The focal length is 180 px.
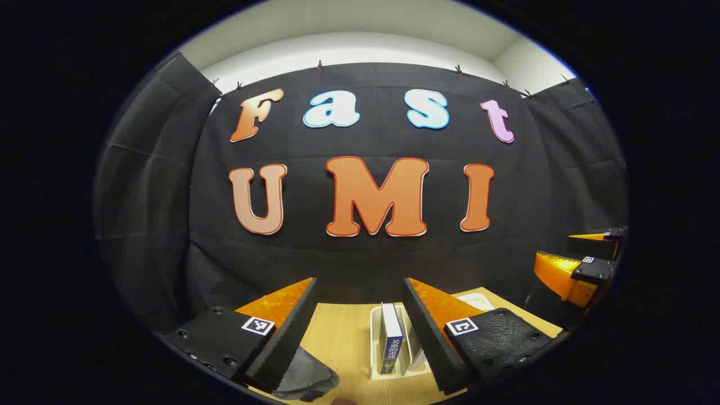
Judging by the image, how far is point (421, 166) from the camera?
0.64m

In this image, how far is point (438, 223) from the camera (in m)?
0.65

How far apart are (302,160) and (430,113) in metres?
0.57

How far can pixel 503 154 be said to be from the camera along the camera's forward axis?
62.0 cm

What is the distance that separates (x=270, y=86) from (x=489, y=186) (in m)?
1.20

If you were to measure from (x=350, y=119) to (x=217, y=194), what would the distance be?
751 millimetres

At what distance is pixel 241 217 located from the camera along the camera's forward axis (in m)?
0.69

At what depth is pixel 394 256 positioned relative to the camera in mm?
675

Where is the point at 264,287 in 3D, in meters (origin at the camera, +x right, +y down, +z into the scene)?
(-0.472, 0.459, 0.731)

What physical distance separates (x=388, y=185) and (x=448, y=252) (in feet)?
1.32

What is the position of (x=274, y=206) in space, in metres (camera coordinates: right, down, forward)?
(-0.340, 0.001, 0.669)

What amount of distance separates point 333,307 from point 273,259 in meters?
0.37

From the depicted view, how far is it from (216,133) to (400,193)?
1.02 m

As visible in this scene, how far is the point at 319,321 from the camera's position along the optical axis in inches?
22.82

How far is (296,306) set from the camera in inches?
3.72

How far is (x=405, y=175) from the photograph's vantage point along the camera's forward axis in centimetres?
63.9

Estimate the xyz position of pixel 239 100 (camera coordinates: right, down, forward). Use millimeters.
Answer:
(-659, -661, 661)

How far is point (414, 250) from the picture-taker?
2.196ft
